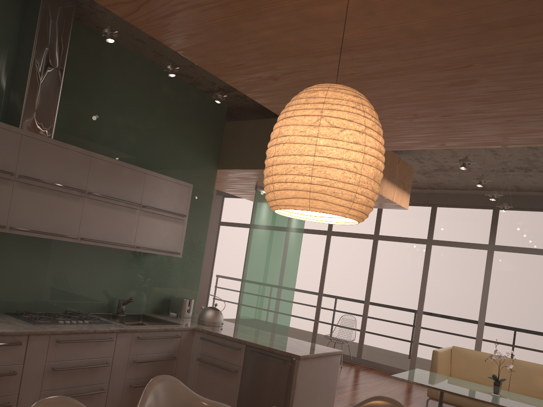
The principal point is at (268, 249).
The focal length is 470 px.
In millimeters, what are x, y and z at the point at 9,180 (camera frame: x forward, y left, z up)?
(3294, 1821, 482)

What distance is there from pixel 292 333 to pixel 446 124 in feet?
22.9

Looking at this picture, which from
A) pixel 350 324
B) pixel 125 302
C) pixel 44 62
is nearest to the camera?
pixel 44 62

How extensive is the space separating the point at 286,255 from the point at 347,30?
4.76 metres

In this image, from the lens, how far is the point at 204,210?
5.43 m

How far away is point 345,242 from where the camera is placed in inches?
368

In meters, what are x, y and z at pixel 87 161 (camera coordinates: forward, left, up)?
(3.76, 1.45, 0.70)

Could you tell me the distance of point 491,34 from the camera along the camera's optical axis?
2.18 meters

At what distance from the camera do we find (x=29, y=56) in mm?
3442

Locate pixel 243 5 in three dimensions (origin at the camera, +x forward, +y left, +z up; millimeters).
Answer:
(2253, 119, 1172)

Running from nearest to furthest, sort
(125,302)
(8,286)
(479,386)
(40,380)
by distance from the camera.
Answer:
(40,380)
(8,286)
(125,302)
(479,386)

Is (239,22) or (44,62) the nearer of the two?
(239,22)

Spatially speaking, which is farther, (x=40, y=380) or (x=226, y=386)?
(x=226, y=386)

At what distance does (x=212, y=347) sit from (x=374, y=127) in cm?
321

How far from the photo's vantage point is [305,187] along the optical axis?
1.46m

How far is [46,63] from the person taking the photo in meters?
3.52

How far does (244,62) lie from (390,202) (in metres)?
3.60

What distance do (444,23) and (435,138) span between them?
5.64 ft

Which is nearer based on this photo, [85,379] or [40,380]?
[40,380]

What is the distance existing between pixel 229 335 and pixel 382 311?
5.12m

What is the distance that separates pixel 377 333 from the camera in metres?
8.74

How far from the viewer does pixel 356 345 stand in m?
8.96

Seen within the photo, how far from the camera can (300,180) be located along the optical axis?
1.46 meters
